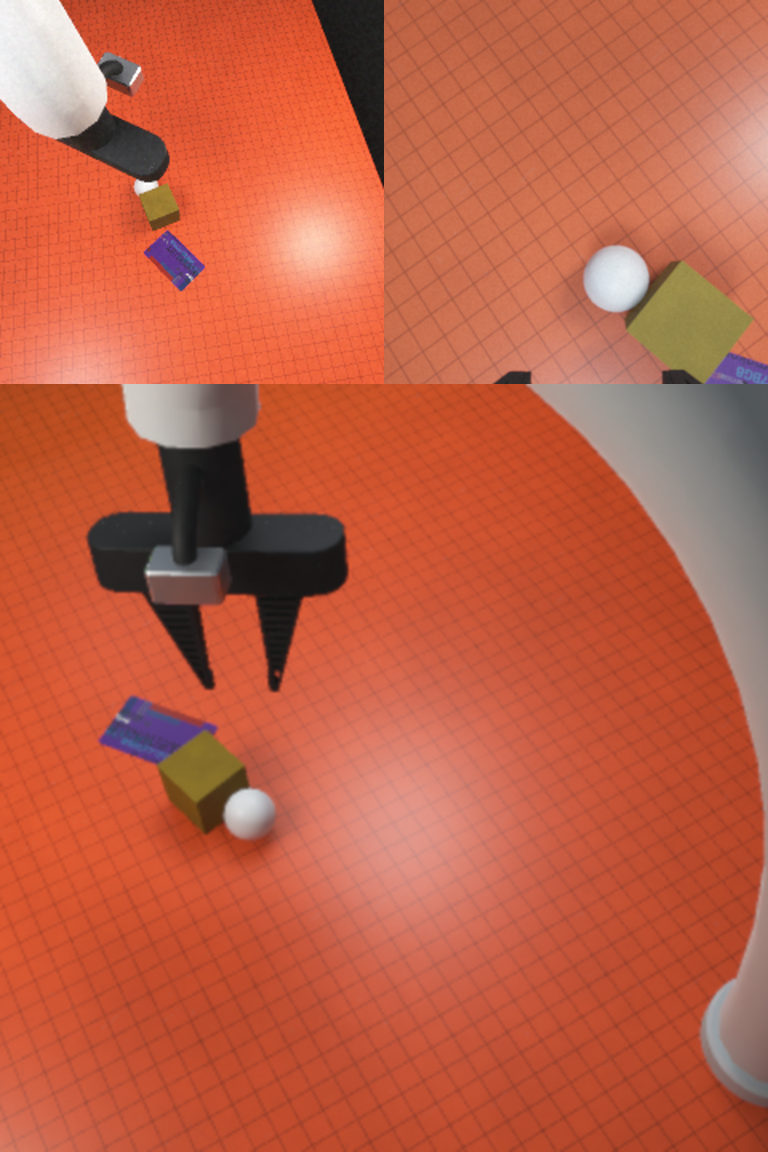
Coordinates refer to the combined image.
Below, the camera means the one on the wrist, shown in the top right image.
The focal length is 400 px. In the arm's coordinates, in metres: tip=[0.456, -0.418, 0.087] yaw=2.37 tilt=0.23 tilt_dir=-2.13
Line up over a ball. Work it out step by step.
Ball: at (616, 278)
Spot straight below the gripper: (607, 317)
Error right in the picture ~ 0.006 m
Error up in the picture ~ 0.027 m
Picture right, in the arm's axes = (cos(yaw), sin(yaw)) = (cos(2.37), sin(2.37)) = (-0.717, 0.697)
Picture up, in the arm's axes = (-sin(yaw), cos(yaw)) = (-0.697, -0.717)
Move = error right * picture right + error up * picture up = 0.006 * (-0.717, 0.697) + 0.027 * (-0.697, -0.717) = (-0.023, -0.015) m
Target = tip + move = (0.456, -0.418) + (-0.023, -0.015) = (0.433, -0.433) m
Distance to move = sqrt((-0.023)**2 + (-0.015)**2) = 0.027 m
Lined up already (within 0.02 m)? 0.027 >= 0.02, so no
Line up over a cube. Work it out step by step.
Cube: at (687, 321)
Spot straight below the gripper: (607, 317)
Error right in the picture ~ 0.044 m
Error up in the picture ~ 0.004 m
Picture right, in the arm's axes = (cos(yaw), sin(yaw)) = (cos(2.37), sin(2.37)) = (-0.717, 0.697)
Picture up, in the arm's axes = (-sin(yaw), cos(yaw)) = (-0.697, -0.717)
Move = error right * picture right + error up * picture up = 0.044 * (-0.717, 0.697) + 0.004 * (-0.697, -0.717) = (-0.034, 0.028) m
Target = tip + move = (0.456, -0.418) + (-0.034, 0.028) = (0.422, -0.390) m
Distance to move = sqrt((-0.034)**2 + 0.028**2) = 0.044 m
Lined up already (within 0.02 m)? 0.044 >= 0.02, so no
